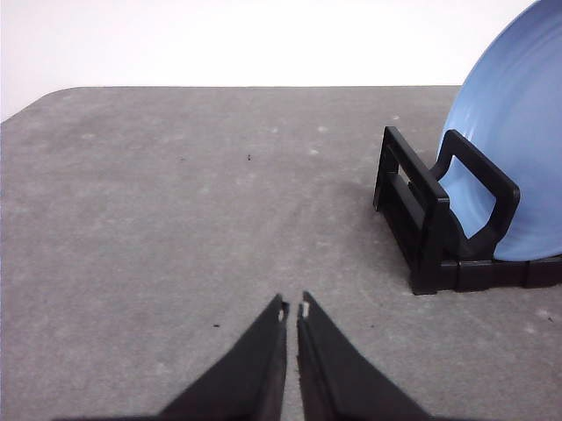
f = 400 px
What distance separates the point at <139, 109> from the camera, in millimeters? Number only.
598

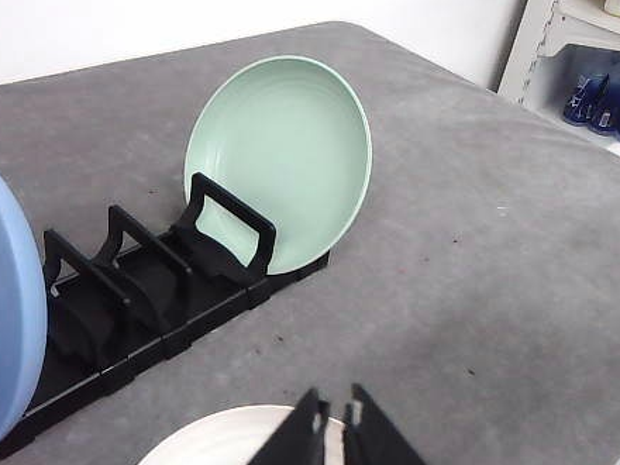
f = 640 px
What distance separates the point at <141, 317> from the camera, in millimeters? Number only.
518

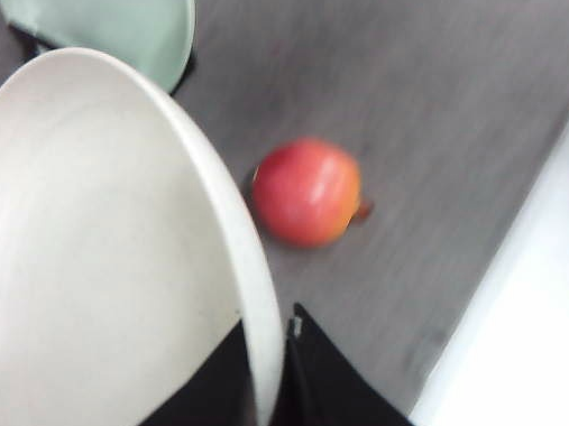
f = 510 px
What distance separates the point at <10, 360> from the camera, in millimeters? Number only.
211

